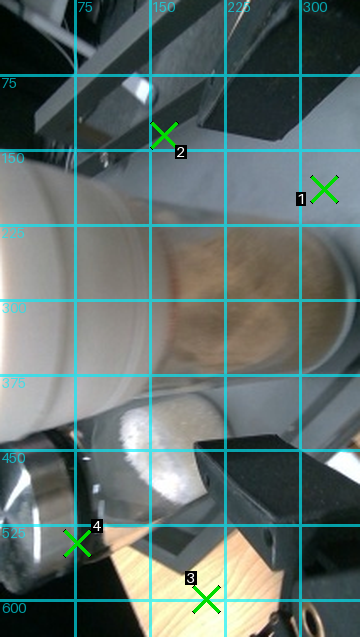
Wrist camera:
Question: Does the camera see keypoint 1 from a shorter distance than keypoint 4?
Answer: no

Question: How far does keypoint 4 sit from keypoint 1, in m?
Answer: 0.225 m

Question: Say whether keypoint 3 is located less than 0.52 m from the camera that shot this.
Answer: yes

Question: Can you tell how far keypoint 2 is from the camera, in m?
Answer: 0.301 m

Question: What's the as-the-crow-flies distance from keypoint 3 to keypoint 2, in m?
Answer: 0.428 m

